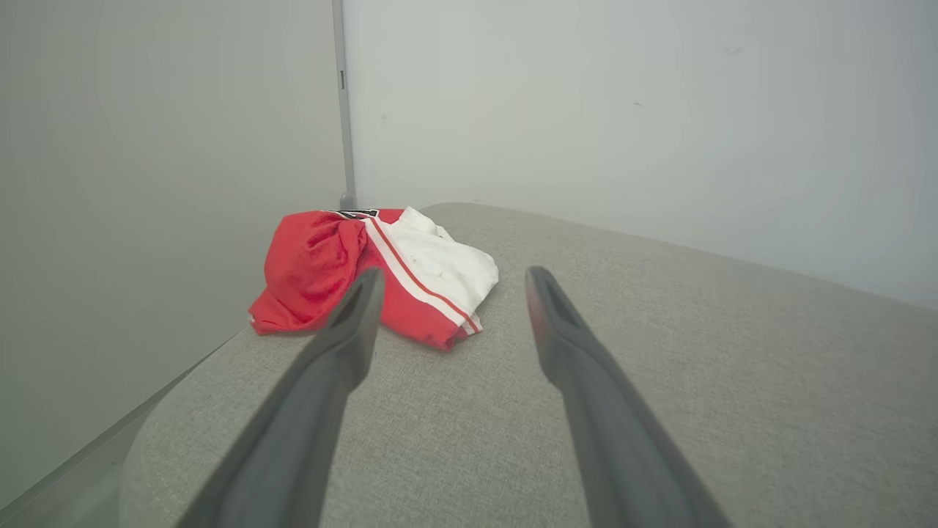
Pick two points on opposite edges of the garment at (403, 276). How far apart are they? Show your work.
True size ≈ 21.3 cm
Edge pixels: (265, 264), (494, 284)
Size in the image = √((494 - 265)² + (284 - 264)²) = 230 px
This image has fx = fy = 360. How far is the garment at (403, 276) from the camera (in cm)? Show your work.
Distance from the camera = focal length · true size / size in the image = 360 · 21.3 / 230 = 33.3 cm
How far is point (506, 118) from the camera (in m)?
0.689
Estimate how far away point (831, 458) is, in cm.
21.3
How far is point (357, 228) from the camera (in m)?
0.355
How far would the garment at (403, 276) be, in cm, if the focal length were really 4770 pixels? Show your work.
Distance from the camera = focal length · true size / size in the image = 4770 · 21.3 / 230 = 441.7 cm
